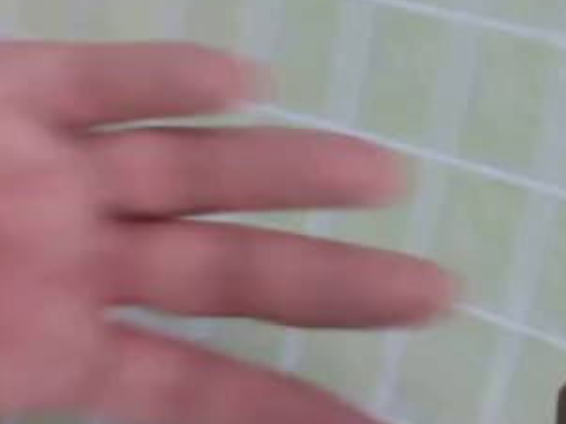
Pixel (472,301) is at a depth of 38.4 cm.
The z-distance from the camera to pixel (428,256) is 39.0 cm.
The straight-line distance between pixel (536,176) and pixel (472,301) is 4.8 cm.
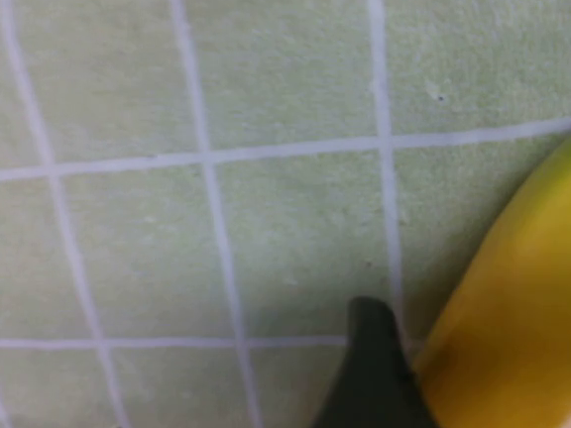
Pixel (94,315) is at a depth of 15.4 cm.
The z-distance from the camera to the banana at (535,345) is 10.1 cm.
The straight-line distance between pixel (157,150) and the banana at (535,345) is 8.5 cm.
